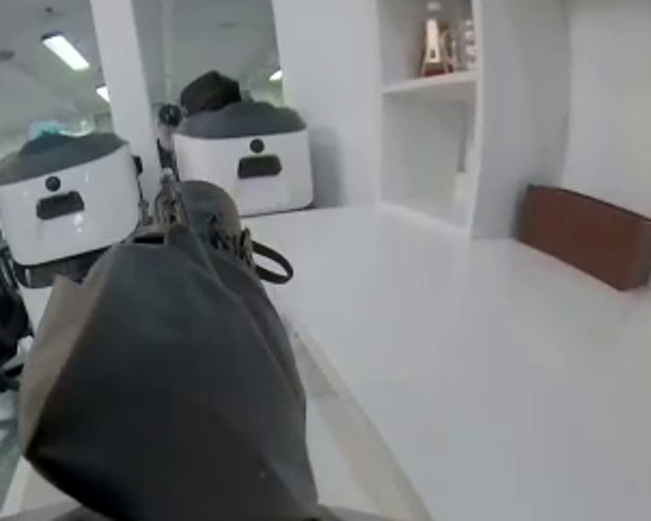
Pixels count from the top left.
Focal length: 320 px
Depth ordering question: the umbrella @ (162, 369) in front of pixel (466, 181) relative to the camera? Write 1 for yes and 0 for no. 1
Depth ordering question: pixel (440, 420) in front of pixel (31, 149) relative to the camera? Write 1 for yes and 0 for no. 1
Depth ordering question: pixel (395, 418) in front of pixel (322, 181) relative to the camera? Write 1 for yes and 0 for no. 1
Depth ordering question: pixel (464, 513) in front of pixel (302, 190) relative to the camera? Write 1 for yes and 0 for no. 1
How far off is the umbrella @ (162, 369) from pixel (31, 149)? 1.25m
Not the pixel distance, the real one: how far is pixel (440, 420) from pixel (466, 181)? 0.79m
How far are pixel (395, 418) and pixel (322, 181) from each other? 1.57m
